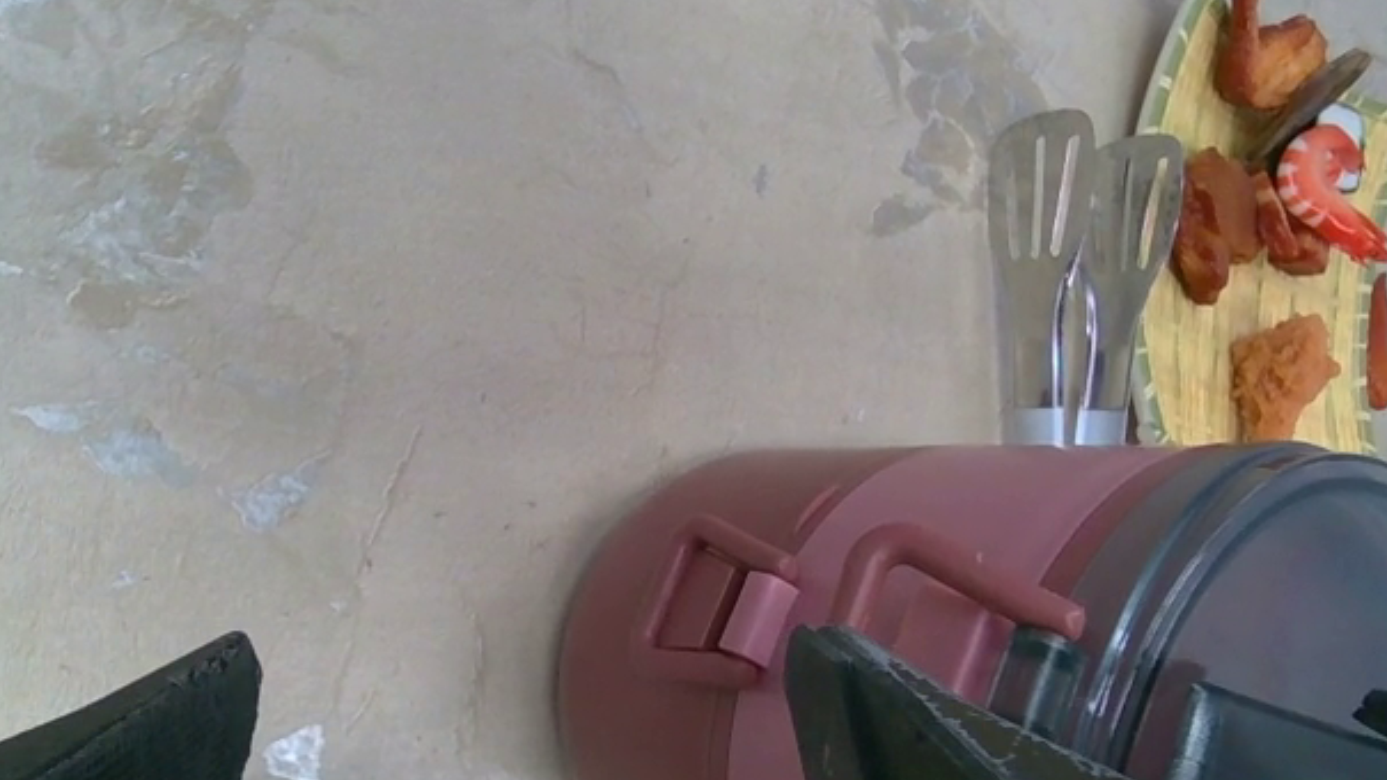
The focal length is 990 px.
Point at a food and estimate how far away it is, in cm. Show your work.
Location: (1282, 361)
Endpoints: (1269, 329), (1297, 419)
Size in pixels = sqrt((1297 - 1269)**2 + (419 - 329)**2) = 94 px
Physical size ~ 4.3 cm
Depth = focal length * physical size / size in pixels = 990 * 4.3 / 94 = 45.3 cm
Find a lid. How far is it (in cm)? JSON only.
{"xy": [1282, 586], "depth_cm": 17.0}
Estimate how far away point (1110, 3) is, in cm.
42.5
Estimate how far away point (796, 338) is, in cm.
34.4
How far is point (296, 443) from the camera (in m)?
0.262
